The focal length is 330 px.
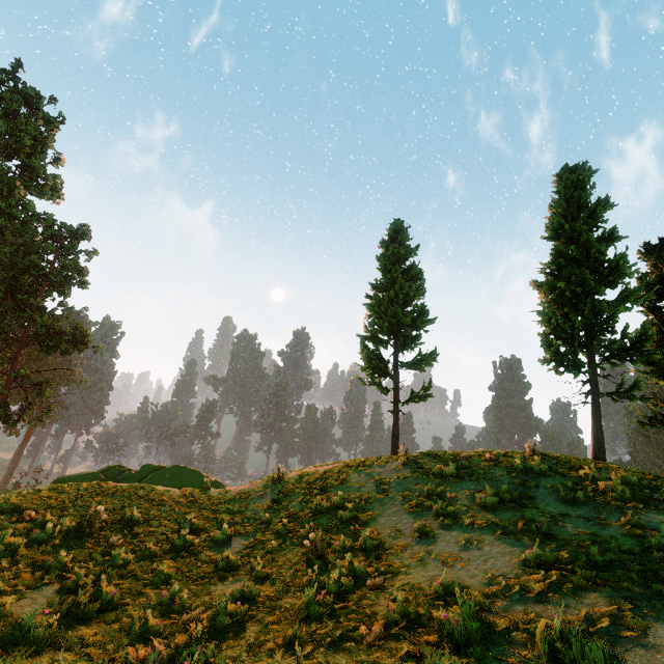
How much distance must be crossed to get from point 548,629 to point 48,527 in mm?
10990

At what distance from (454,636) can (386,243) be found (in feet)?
72.8

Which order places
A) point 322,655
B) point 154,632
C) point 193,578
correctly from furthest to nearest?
point 193,578, point 154,632, point 322,655

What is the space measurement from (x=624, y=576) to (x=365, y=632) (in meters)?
4.36

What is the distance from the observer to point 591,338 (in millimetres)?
15602

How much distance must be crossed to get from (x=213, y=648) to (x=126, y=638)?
1.46 m

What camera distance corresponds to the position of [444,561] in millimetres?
7168

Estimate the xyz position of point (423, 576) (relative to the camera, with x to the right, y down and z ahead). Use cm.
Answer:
(188, 501, 681)

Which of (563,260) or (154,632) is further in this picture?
(563,260)

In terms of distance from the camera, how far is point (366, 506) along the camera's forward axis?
11.7 meters

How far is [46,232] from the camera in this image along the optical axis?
3228cm

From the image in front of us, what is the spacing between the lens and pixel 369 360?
62.2 ft

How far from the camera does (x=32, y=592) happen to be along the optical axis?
604 centimetres

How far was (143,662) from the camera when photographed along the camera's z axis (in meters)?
4.48

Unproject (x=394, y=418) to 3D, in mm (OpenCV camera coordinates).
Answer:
(3601, 4970, 19047)

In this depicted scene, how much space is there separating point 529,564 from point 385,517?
494 cm

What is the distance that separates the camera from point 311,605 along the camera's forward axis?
18.8 ft

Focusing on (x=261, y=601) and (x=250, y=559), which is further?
(x=250, y=559)

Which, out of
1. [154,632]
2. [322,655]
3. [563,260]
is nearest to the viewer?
[322,655]

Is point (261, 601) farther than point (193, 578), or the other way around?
point (193, 578)

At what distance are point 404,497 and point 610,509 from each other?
5.64 meters

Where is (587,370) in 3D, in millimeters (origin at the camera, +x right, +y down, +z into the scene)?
(11627, 1769, 15094)

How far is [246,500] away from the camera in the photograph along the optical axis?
14430 millimetres
